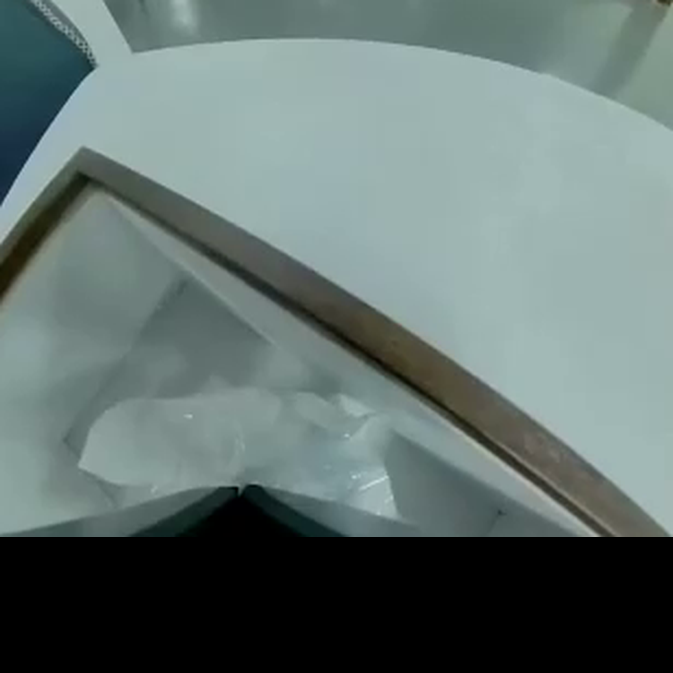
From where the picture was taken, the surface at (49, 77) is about 38.5 cm away.
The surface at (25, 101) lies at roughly 38.2 cm from the camera.
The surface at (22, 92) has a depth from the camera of 37.4 cm.
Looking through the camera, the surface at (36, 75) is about 37.2 cm away.
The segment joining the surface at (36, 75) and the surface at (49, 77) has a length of 2.3 cm.
